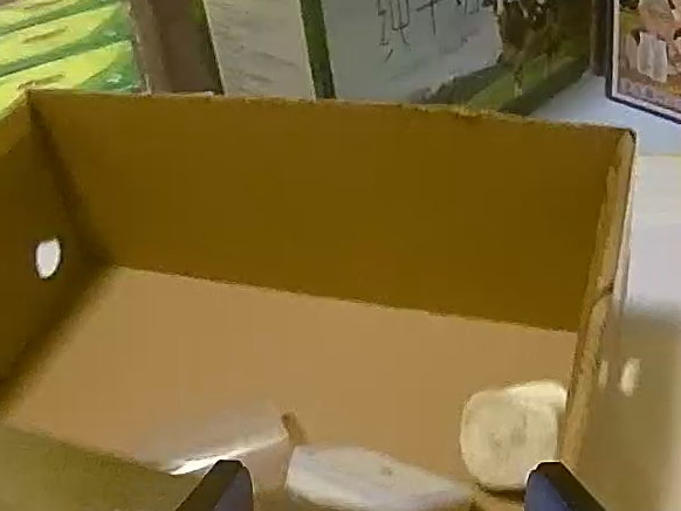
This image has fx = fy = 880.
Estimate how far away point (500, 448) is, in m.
0.37
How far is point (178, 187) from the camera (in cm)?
47.3
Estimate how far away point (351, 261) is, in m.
0.47
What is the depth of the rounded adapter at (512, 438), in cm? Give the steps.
True size ≈ 4.8 cm
Edges: (512, 385), (512, 495)
Size in the image = 495 - 385 = 110 px
Distance from the camera = focal length * true size / size in the image = 880 * 4.8 / 110 = 38.4 cm
